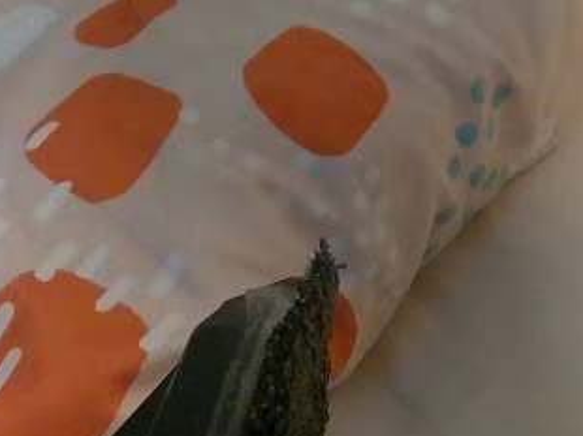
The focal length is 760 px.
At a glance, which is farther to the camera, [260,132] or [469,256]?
[469,256]

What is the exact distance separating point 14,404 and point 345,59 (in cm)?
18.6

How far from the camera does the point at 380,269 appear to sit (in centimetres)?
33.0

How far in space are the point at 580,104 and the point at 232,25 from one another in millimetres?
265

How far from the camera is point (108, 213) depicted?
0.295 metres

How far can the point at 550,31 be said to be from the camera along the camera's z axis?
0.411m

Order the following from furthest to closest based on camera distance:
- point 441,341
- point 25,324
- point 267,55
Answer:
point 441,341 → point 267,55 → point 25,324

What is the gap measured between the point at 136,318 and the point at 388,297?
12.4 centimetres

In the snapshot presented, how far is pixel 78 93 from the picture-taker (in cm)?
32.9

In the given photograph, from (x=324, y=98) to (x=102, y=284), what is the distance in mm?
117

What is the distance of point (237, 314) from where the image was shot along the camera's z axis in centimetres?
8.8

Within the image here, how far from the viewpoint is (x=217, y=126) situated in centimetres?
31.1

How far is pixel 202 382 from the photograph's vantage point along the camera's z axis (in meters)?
0.075

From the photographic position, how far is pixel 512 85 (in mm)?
393

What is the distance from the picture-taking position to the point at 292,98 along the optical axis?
0.320 m

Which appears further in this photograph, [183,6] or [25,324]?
[183,6]

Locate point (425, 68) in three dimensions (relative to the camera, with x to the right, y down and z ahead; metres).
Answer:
(0.062, -0.068, 0.346)

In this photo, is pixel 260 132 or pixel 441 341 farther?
pixel 441 341

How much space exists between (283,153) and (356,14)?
3.27 inches

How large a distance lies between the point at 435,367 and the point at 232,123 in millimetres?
168

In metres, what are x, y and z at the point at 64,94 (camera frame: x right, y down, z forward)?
(-0.091, -0.050, 0.329)

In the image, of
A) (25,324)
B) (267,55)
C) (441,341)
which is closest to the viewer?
(25,324)

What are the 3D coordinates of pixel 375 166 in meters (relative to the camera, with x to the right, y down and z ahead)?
(0.036, -0.022, 0.324)
